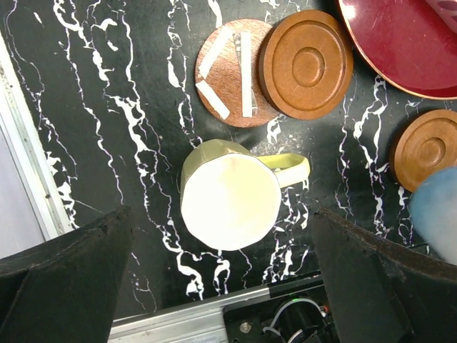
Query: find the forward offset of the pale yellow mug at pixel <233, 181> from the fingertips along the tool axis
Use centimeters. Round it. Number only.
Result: 7
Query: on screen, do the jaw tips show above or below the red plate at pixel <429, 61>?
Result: below
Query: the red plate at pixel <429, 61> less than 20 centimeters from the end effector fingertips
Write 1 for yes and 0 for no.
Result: 0
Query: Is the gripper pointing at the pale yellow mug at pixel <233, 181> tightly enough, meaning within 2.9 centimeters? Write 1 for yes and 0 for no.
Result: 0
